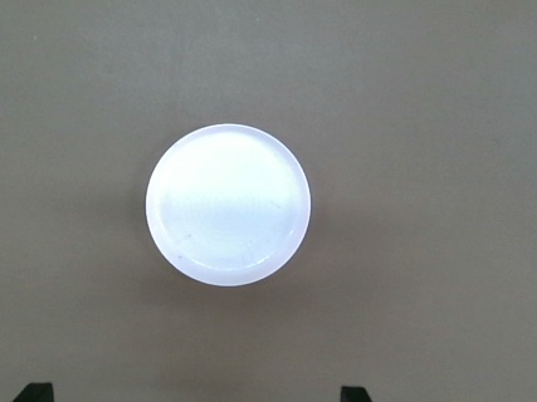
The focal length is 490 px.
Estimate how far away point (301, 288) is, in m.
0.583
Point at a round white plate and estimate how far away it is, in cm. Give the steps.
Location: (228, 199)
Endpoints: (146, 205), (310, 205)
Apparent size = 310 - 146 = 164 px
Real size ≈ 18.5 cm
Depth = focal length × real size / apparent size = 490 × 18.5 / 164 = 55.3 cm
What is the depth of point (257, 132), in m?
0.537
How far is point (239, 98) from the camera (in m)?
0.544
